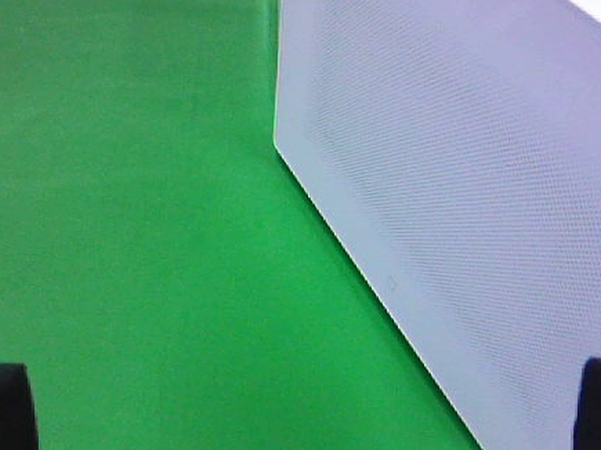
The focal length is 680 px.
Which object lies further away from the lens, the spot at column 247, row 29 or the spot at column 289, row 220?

The spot at column 247, row 29

Depth of the spot at column 165, row 207 from the viewer (centimeters)? Roughly is fine. Write numbers in words.

Forty-seven centimetres

Depth of the spot at column 348, row 79 from the viewer (centimeters)? Roughly is fine. Write numbers in words.

Thirty-eight centimetres

Kindly provide the distance between the spot at column 254, row 159 and the spot at column 156, row 164. Report lengths in centimeters. Roughly is fine. Write numbers in words.

Seven centimetres

